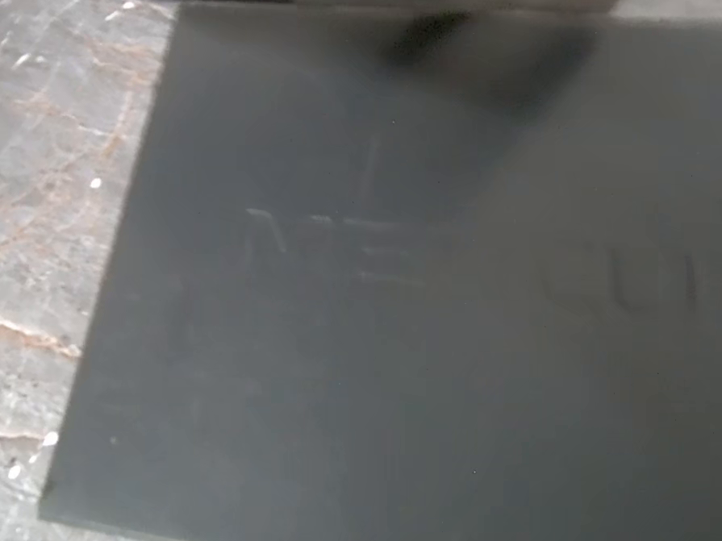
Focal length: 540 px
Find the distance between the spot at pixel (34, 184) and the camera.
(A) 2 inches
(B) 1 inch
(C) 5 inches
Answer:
C
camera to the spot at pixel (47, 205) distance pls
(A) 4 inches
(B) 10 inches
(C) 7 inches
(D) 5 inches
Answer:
D
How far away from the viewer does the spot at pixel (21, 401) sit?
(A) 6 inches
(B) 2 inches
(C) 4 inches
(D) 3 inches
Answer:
C
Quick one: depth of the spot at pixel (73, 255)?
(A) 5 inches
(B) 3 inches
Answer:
A
